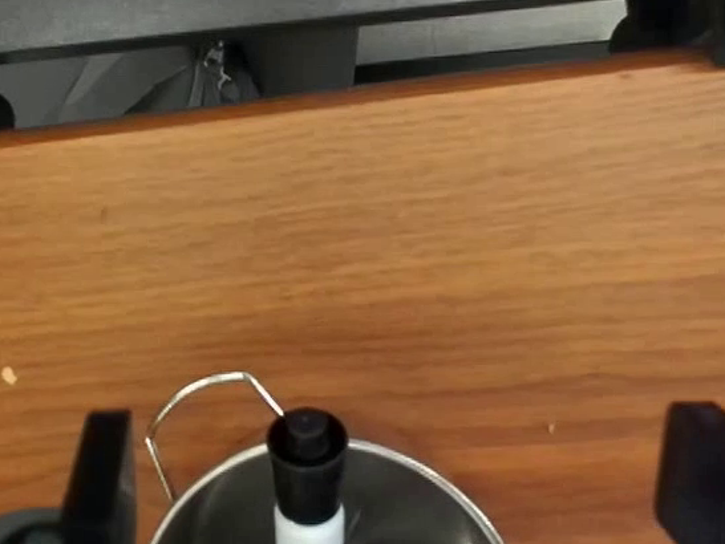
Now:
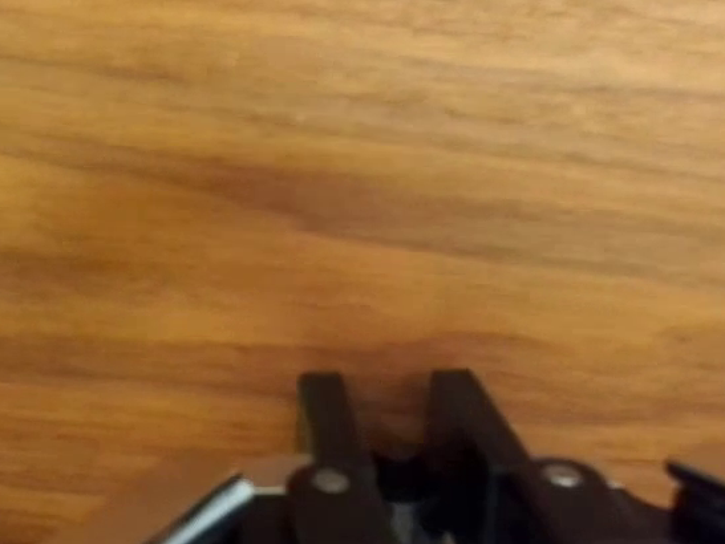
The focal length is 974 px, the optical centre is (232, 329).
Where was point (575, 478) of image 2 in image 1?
on the gripper
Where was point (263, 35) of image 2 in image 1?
out of view
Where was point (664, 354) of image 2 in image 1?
out of view
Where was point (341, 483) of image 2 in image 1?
on the gripper
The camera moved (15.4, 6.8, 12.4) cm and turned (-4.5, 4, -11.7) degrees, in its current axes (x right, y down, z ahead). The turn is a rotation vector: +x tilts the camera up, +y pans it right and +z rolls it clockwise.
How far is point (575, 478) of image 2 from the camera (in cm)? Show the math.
In image 1: it moves with the camera, so can't triangulate
Depth ≈ 13.2 cm
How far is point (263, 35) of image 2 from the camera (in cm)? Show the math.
In image 1: out of view, so can't triangulate
Depth ≈ 18.2 cm
